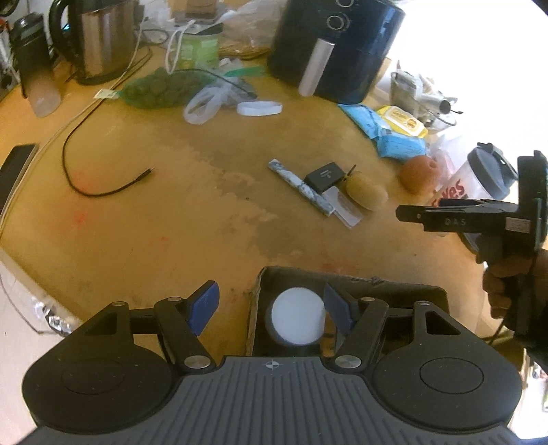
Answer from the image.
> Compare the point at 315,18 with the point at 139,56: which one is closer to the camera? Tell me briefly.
Looks like the point at 315,18.
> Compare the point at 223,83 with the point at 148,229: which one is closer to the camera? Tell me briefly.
Looks like the point at 148,229.
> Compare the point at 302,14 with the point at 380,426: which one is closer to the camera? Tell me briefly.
Looks like the point at 380,426.
